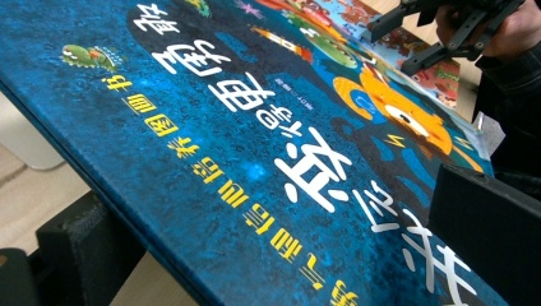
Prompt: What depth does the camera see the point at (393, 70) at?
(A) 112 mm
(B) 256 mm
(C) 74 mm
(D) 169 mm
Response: B

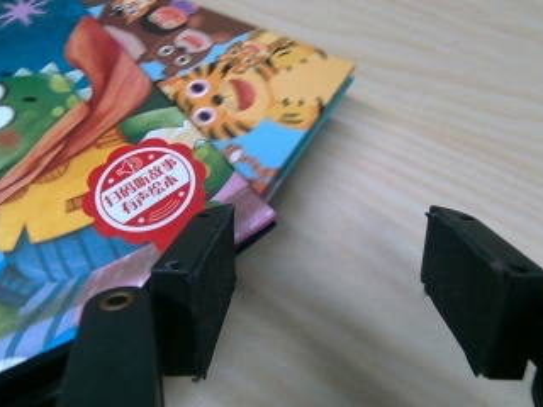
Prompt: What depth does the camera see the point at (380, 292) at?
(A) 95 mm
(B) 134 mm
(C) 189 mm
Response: B

